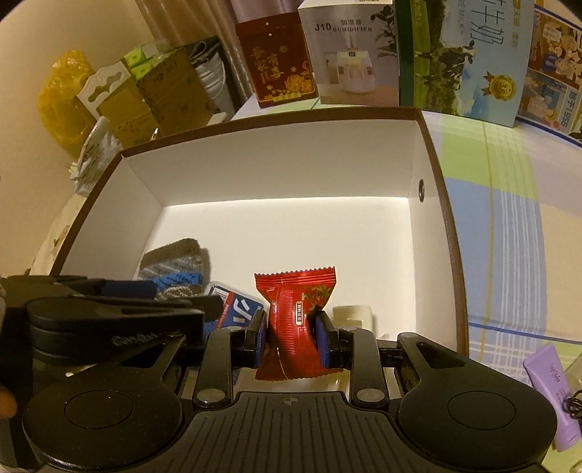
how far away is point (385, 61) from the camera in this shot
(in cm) 30.3 centimeters
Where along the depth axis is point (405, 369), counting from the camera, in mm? 73 millimeters
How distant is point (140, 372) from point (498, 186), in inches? 14.6 inches
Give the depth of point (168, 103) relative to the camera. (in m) 0.867 meters
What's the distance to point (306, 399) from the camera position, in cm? 5.7 centimeters
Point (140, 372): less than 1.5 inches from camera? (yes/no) no
